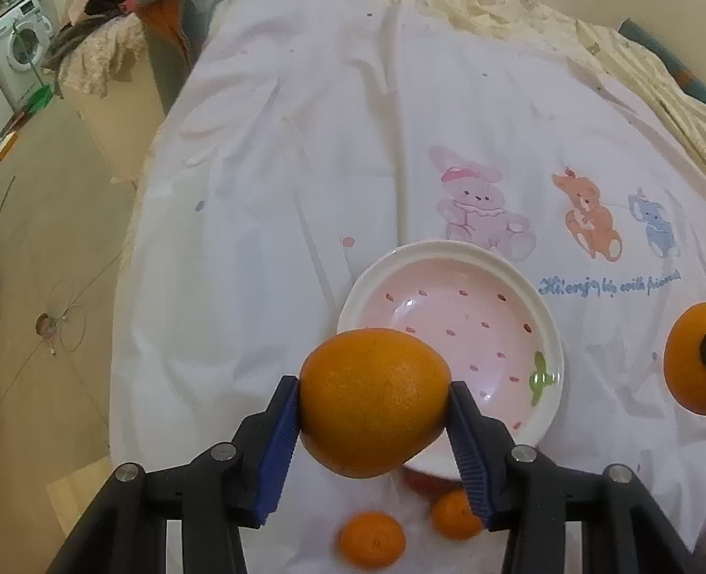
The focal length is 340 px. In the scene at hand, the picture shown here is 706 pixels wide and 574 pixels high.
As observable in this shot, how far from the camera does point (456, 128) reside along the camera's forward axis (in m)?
0.400

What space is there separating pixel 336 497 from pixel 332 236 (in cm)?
21.3

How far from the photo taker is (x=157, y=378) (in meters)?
0.222

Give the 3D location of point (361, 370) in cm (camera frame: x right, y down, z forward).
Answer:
(0.2, 2.5, 10.2)

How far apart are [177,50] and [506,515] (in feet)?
1.617

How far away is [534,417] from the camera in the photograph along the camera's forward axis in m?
0.239

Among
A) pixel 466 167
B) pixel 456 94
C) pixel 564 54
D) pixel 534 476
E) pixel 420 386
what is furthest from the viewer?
pixel 564 54

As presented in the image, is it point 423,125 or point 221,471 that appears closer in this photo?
point 221,471

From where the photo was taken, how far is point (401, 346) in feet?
0.365

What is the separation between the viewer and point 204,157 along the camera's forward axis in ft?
1.000

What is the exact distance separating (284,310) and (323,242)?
0.236ft

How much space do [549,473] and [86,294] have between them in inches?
42.29

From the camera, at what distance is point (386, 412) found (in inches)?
3.74

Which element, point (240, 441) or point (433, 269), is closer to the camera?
point (240, 441)

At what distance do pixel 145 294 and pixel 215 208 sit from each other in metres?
0.096

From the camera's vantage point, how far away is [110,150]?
0.673 m

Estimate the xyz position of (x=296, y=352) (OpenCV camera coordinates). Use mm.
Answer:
(-43, 49, 251)

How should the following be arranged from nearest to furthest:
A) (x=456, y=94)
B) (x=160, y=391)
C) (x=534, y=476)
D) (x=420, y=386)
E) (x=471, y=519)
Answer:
1. (x=534, y=476)
2. (x=420, y=386)
3. (x=471, y=519)
4. (x=160, y=391)
5. (x=456, y=94)

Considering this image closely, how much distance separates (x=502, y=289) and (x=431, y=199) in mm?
117

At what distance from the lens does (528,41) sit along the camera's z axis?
616mm

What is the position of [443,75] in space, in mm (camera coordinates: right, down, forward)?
(136, -333, 449)

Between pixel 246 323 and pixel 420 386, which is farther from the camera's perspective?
pixel 246 323

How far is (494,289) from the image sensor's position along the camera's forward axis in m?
0.298
